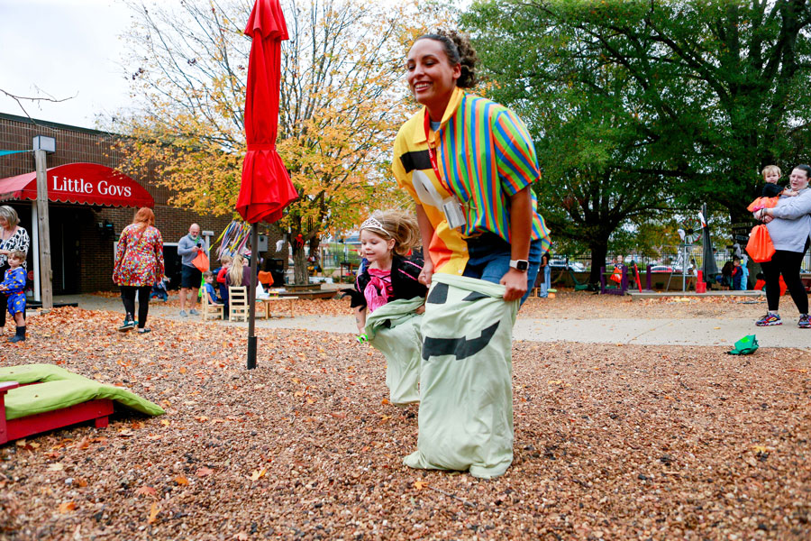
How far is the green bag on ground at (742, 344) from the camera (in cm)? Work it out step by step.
Opposite edges: (727, 351), (758, 345)
Actual span ≈ 27.1 cm
Apparent span = √((758 - 727)² + (351 - 345)²) = 32 px
Focal length ≈ 550 px
Distance from the camera = focal length · actual span / apparent span = 550 · 27.1 / 32 = 465.8 cm
